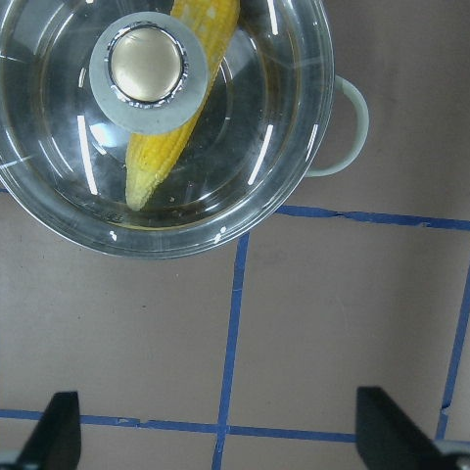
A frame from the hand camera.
[INFO] closer_to_gripper the lid at pixel (77, 83) vs the corn: the corn
